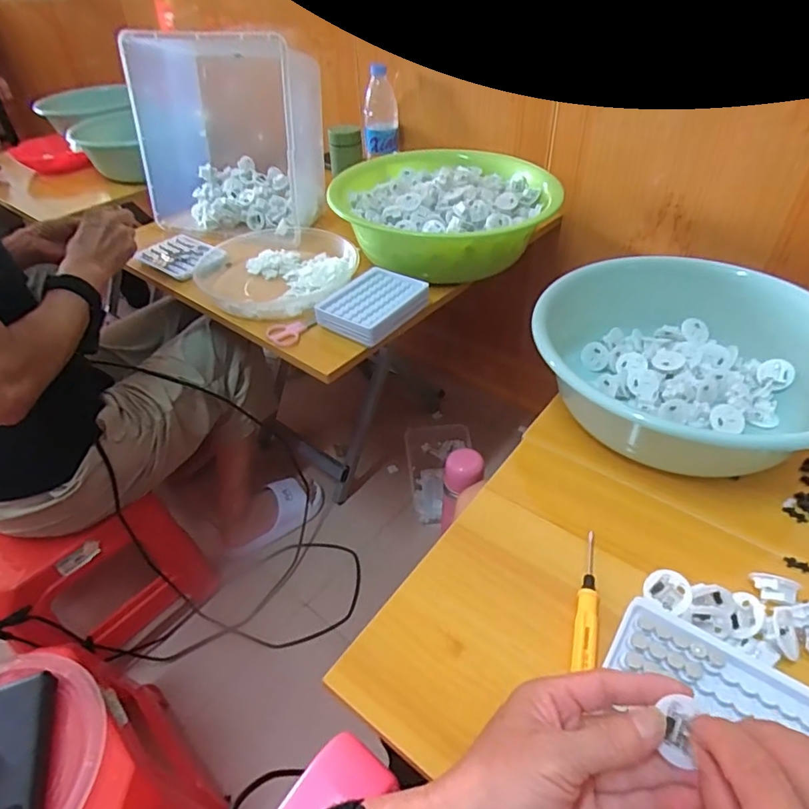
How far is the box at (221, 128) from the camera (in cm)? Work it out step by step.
Edges: (135, 130), (323, 130)
True size ~ 28.1 cm
Apparent size = 323 - 135 = 188 px
Focal length ~ 530 px
Depth = focal length * true size / apparent size = 530 * 28.1 / 188 = 79.2 cm
